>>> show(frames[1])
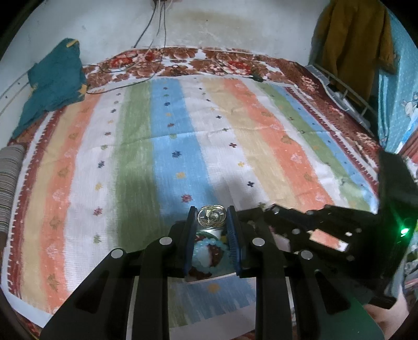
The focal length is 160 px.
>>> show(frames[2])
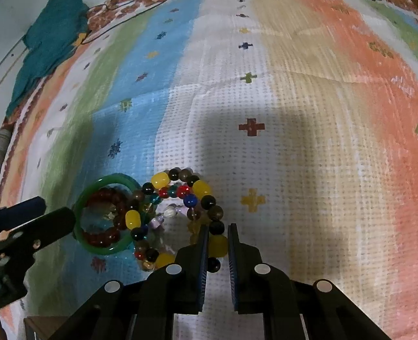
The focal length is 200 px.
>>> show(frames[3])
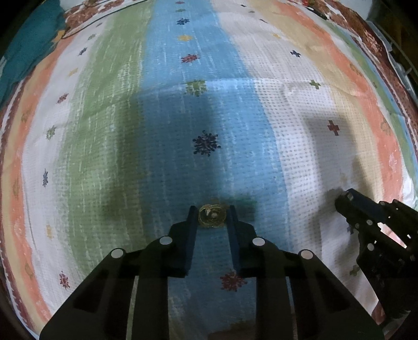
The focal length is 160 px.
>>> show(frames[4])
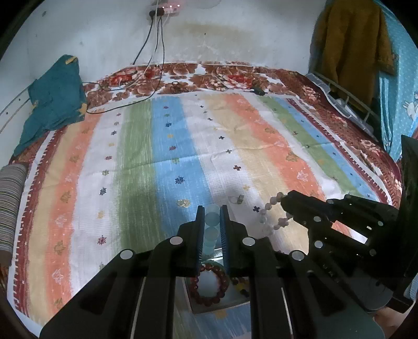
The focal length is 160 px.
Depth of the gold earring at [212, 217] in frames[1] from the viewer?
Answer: Somewhere near 4.6 in.
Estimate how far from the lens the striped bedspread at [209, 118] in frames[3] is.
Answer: 5.2 in, roughly.
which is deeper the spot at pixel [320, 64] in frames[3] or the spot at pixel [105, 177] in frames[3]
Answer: The more distant is the spot at pixel [320, 64] in frames[3].
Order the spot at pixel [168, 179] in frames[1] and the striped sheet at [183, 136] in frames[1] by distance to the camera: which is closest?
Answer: The spot at pixel [168, 179] in frames[1] is closest.
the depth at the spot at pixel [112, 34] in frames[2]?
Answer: Around 14.6 in.
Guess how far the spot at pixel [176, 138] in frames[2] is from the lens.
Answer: Somewhere near 6.6 in.
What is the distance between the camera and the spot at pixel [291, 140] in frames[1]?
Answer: 18.2 in or so.
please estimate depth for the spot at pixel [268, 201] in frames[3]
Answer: 4.7 in from the camera.
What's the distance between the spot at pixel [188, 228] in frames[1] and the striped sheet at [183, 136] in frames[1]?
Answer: Looks like 13.4 in.
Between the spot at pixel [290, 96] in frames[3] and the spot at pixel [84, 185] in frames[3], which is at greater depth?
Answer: I think the spot at pixel [290, 96] in frames[3].
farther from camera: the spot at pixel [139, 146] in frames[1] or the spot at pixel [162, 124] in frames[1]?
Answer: The spot at pixel [162, 124] in frames[1] is farther.
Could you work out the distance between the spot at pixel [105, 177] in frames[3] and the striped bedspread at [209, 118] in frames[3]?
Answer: 4.1 in or so.
